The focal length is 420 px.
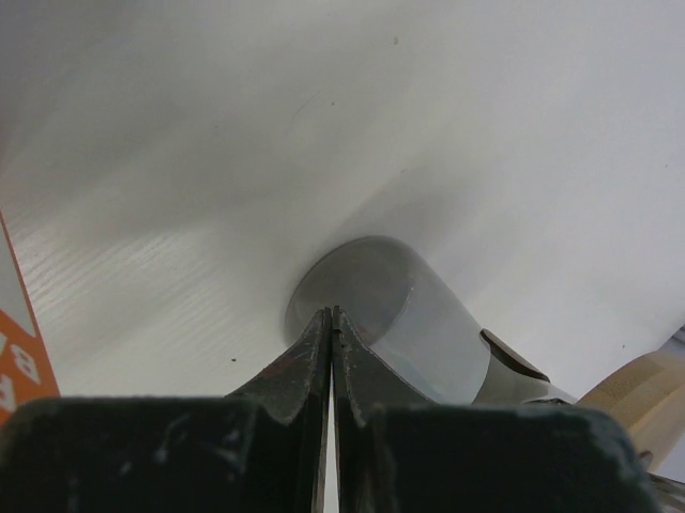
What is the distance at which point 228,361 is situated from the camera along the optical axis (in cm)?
21.3

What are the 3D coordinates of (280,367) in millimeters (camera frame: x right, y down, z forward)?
(-13, 23, 91)

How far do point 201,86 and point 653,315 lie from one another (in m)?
0.644

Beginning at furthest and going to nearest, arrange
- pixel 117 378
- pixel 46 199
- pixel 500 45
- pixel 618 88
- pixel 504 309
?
pixel 504 309 > pixel 618 88 > pixel 500 45 > pixel 117 378 > pixel 46 199

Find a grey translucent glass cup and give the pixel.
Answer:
(386, 310)

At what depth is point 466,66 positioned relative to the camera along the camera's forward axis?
20.3 centimetres

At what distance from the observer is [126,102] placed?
13.7cm

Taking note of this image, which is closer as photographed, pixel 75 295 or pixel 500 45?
pixel 75 295

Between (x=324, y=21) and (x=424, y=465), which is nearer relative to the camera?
(x=424, y=465)

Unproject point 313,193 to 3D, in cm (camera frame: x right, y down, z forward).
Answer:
(-1.3, -3.0, 19.2)

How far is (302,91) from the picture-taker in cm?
16.7

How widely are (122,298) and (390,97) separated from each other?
144 mm

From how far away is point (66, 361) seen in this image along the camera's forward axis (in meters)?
0.169

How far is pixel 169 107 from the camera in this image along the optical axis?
5.71 inches

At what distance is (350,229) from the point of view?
214mm

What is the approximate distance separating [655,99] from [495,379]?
278 mm

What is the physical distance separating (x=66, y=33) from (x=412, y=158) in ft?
0.487

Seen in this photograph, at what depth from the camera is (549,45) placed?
22.6 centimetres
